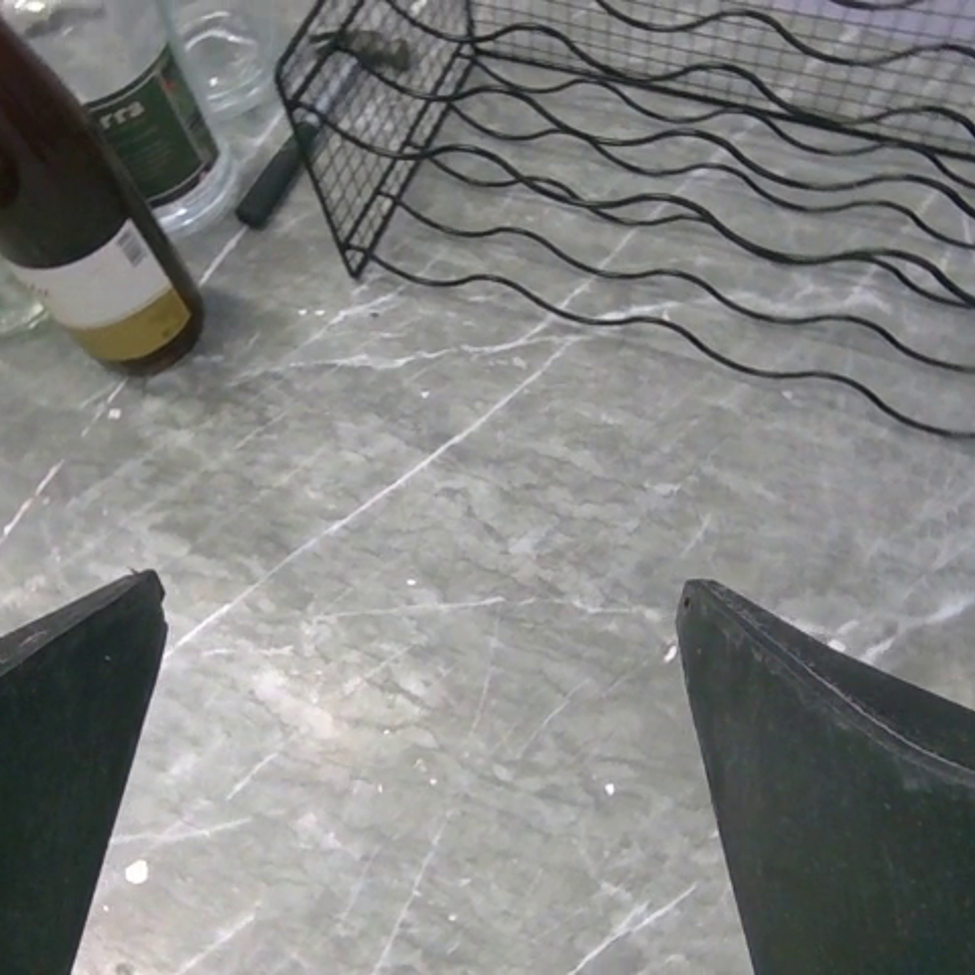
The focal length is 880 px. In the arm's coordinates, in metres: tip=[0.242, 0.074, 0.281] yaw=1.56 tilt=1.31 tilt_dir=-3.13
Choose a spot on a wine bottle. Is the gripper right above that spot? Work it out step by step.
Wine bottle: pixel (37, 177)
Spot straight below the gripper: (513, 780)
Offset right in the image ≈ -0.190 m
Offset up in the image ≈ 0.235 m
Image right, in the arm's axes = (cos(yaw), sin(yaw)) = (cos(1.56), sin(1.56)) = (0.011, 1.000)
Image up, in the arm's axes = (-sin(yaw), cos(yaw)) = (-1.000, 0.011)
Move = offset right × image right + offset up × image up = -0.190 × (0.011, 1.000) + 0.235 × (-1.000, 0.011) = (-0.237, -0.187) m
Target = tip + move = (0.242, 0.074) + (-0.237, -0.187) = (0.005, -0.113) m
Distance to move = √((-0.237)² + (-0.187)²) = 0.302 m
Lined up (within 0.02 m)? 0.302 ≥ 0.02, so no
